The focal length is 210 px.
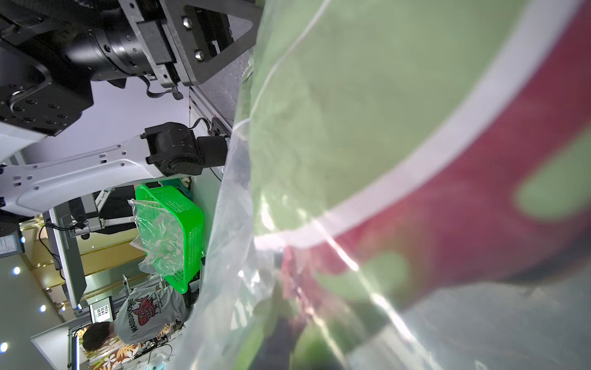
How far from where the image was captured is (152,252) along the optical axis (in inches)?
28.55

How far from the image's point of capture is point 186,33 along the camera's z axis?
0.146 m

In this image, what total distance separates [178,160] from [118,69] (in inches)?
7.66

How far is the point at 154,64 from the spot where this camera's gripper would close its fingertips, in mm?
183

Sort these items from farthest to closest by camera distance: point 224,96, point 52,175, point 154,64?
point 224,96, point 52,175, point 154,64

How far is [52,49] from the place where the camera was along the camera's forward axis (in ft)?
0.537

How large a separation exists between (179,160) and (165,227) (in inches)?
17.57

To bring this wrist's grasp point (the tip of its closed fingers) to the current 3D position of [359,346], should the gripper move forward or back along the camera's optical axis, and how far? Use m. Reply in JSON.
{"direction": "back", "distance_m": 0.019}

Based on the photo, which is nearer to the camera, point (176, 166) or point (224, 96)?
point (176, 166)

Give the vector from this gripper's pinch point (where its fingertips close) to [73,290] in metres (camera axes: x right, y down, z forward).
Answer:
(-0.665, 0.256, 0.519)

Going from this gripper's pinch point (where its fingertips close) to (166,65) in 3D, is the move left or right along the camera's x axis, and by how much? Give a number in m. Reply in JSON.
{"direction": "left", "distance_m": 0.102}

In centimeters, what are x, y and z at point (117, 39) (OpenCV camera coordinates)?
(-14.9, -10.8, 17.2)

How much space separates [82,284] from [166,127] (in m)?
0.661

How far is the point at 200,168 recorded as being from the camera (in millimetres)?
399

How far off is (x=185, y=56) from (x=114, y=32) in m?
0.080

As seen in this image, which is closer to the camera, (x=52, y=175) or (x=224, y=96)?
(x=52, y=175)

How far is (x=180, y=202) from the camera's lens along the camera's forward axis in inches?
27.21

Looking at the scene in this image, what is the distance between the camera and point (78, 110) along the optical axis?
200 millimetres

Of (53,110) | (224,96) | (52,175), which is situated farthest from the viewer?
(224,96)

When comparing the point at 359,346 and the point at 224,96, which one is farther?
the point at 224,96

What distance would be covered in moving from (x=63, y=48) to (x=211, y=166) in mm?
275

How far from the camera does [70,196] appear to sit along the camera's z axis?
1.133 feet

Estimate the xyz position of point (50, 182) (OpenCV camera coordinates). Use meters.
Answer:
(-0.384, 0.004, 0.322)

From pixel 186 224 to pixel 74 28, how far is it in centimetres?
55.7

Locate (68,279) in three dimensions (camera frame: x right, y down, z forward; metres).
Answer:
(-0.666, 0.271, 0.602)

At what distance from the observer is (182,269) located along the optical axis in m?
0.736

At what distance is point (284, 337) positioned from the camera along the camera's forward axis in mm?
112
